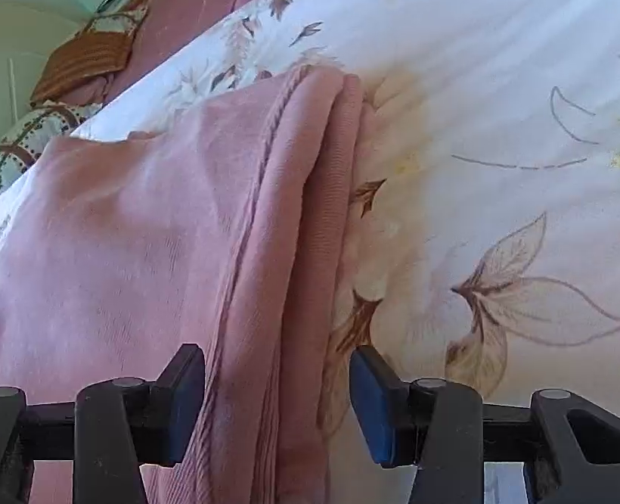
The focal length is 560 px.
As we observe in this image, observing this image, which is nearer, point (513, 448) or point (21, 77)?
point (513, 448)

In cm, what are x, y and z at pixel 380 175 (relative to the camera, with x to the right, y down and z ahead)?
(2.8, -3.0, 21.9)

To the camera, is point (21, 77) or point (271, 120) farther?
point (21, 77)

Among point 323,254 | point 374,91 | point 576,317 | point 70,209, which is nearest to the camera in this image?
point 576,317

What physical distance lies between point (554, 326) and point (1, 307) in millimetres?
285

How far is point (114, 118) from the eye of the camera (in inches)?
17.32

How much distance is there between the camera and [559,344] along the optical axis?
141 millimetres

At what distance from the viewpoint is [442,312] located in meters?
0.171

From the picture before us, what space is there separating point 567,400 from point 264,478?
10.1 centimetres

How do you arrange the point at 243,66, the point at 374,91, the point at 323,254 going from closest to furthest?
the point at 323,254
the point at 374,91
the point at 243,66

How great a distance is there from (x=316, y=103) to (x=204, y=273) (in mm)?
83

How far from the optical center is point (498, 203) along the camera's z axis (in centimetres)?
17.8

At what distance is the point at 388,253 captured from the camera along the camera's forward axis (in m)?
0.198

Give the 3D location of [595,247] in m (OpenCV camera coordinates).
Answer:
(0.081, 0.000, 0.148)

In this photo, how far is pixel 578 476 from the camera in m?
0.065

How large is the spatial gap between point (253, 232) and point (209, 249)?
2.2 cm

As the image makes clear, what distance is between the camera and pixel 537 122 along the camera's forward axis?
0.182 metres

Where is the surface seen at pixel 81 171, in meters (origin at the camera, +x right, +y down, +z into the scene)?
(-0.137, -0.048, 0.319)

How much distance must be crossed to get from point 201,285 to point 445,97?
0.120 metres

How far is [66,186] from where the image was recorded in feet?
1.024

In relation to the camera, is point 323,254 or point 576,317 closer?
point 576,317

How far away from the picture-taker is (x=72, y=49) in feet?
5.408

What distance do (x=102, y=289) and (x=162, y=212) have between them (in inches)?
1.76
